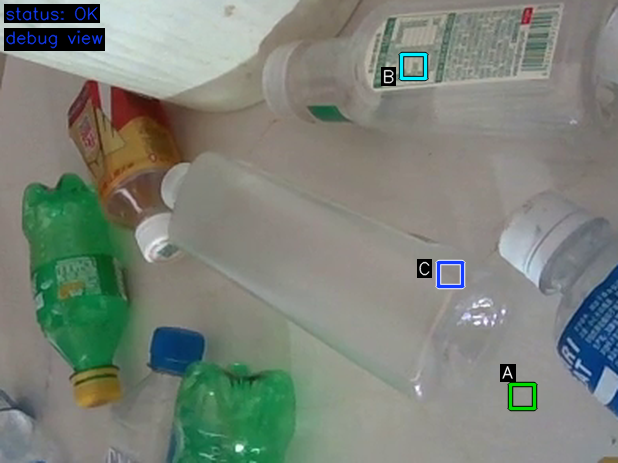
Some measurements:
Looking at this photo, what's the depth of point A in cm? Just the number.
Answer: 25.6
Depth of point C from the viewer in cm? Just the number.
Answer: 23.6
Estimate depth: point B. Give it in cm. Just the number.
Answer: 24.5
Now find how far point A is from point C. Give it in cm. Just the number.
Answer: 6.5
